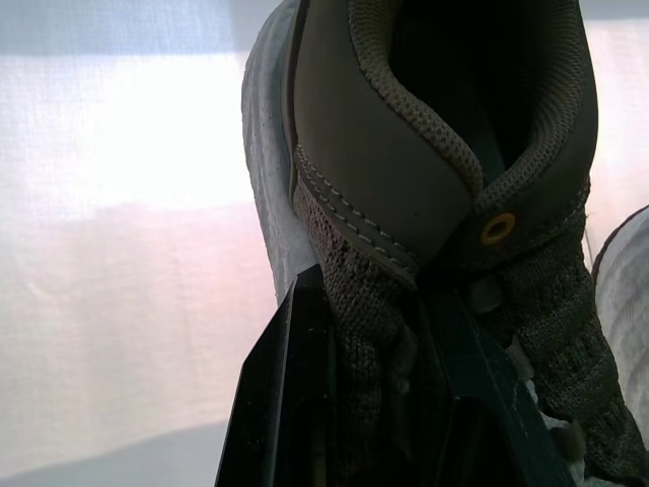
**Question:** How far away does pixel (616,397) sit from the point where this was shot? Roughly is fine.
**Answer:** 9 centimetres

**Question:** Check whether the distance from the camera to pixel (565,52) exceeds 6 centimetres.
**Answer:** Yes

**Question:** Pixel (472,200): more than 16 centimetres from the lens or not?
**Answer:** No

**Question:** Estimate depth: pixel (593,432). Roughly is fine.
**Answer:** 9 centimetres

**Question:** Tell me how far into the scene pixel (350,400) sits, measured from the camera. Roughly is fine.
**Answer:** 7 centimetres

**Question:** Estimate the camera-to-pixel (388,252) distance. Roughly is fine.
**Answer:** 7 centimetres

